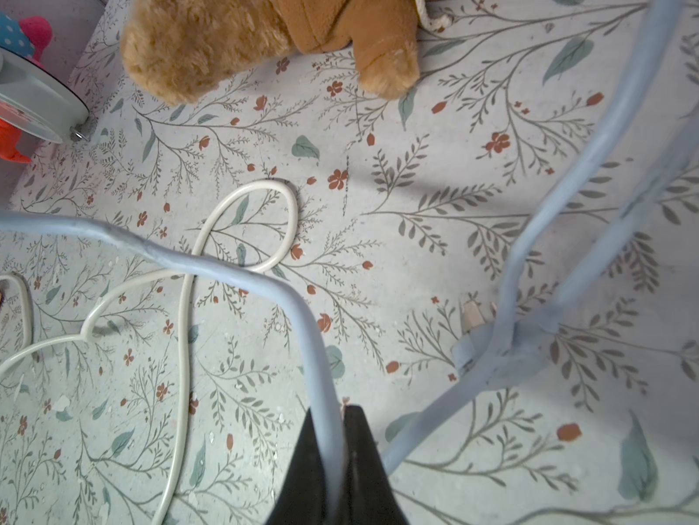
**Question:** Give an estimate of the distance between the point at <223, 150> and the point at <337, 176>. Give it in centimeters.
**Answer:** 14 cm

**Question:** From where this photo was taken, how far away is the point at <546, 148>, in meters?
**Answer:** 0.18 m

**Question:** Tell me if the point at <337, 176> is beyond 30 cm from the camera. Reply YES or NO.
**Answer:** NO

